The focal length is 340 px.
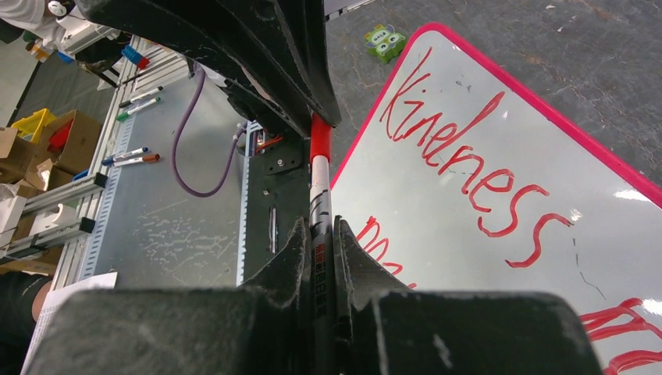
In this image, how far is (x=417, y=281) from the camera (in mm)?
284

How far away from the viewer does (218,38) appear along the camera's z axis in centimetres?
14.3

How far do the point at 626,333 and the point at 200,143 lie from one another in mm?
665

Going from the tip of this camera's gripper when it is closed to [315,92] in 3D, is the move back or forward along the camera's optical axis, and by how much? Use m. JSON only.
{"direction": "forward", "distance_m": 0.021}

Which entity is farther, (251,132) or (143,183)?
(143,183)

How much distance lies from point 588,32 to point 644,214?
0.393 metres

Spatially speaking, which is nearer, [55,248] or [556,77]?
[556,77]

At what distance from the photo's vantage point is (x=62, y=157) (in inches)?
87.15

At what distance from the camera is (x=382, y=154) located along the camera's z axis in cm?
31.5

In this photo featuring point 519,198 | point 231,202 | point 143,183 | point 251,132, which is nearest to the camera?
point 519,198

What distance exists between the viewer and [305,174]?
0.525 metres

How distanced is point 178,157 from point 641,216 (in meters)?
0.695

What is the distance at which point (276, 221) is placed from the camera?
50.9 centimetres

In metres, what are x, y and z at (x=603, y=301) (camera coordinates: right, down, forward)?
(0.144, 0.059, 0.175)

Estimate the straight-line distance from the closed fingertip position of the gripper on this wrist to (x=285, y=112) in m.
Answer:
0.068

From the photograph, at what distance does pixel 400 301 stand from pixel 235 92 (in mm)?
467

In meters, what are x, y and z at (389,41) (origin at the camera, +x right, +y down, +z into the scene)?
(0.099, -0.241, 0.550)

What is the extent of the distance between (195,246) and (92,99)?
3.007 m

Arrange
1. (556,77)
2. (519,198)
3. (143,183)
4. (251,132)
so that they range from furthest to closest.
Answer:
(143,183), (251,132), (556,77), (519,198)

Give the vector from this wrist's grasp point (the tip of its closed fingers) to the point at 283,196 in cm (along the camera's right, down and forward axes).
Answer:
(-6.9, -0.5, 37.5)

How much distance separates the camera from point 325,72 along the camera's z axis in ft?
0.613

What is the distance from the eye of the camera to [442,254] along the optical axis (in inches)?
10.30

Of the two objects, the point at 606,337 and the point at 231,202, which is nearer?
the point at 606,337

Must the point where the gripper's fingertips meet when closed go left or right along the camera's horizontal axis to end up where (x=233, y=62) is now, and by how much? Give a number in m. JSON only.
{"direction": "left", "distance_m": 0.043}

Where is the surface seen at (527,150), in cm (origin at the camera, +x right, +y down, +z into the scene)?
(12.2, -2.3, 20.6)

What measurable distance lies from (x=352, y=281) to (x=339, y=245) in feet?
0.091

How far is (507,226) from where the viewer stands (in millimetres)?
217
